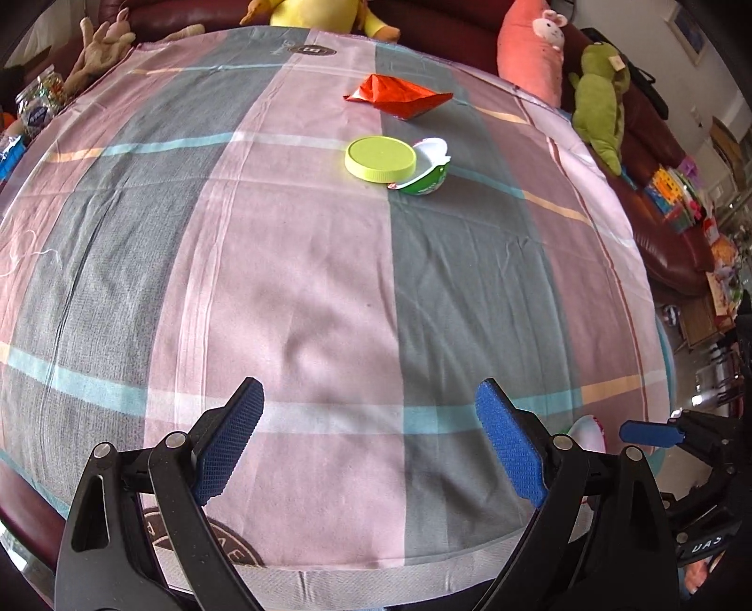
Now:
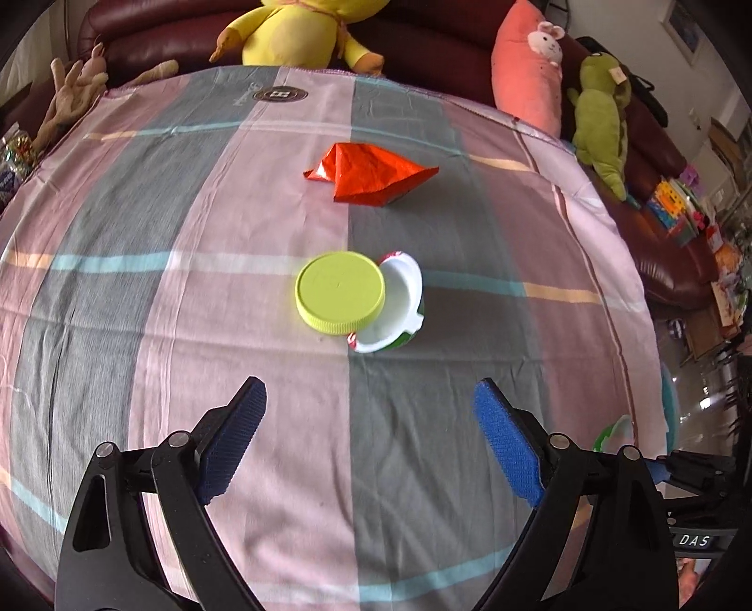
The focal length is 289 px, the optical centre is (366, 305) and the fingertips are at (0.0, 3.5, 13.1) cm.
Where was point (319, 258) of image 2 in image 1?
[363, 139]
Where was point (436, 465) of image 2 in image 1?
[466, 292]
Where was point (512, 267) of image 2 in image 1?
[512, 178]
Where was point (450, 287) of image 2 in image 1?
[462, 177]
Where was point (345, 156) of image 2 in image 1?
[380, 81]
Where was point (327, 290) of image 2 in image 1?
[371, 154]
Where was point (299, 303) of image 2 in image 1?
[349, 160]
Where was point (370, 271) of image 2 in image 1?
[404, 147]
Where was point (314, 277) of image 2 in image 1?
[360, 147]
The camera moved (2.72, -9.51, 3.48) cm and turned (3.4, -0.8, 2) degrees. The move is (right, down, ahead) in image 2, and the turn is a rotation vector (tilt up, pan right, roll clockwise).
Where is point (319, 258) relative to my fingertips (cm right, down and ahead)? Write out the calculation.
Match in image 1: (363, 139)
Lens distortion: too large to triangulate
Depth by eye ≈ 18.6 cm
Right of the camera = (x - centre x) · depth / focal length = (319 - 366) · 18.6 / 289 = -3.0 cm
Down from the camera = (y - centre y) · depth / focal length = (258 - 305) · 18.6 / 289 = -3.0 cm
Offset = (right, down, depth) - fingertips = (-3.0, -3.0, 18.6) - (0.0, 3.5, 13.1) = (-3.0, -6.5, 5.5) cm
Would the fingertips close on that exact spot? no
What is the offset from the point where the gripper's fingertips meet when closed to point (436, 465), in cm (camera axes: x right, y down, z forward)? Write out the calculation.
Match in image 1: (466, 292)
Lens distortion: too large to triangulate
Depth by eye ≈ 14.7 cm
Right of the camera ≈ 4.1 cm
Down from the camera ≈ 9.3 cm
Offset = (right, down, depth) - fingertips = (4.1, 9.3, 14.7) - (0.0, 3.5, 13.1) = (4.1, 5.8, 1.6) cm
Would the fingertips close on that exact spot? no
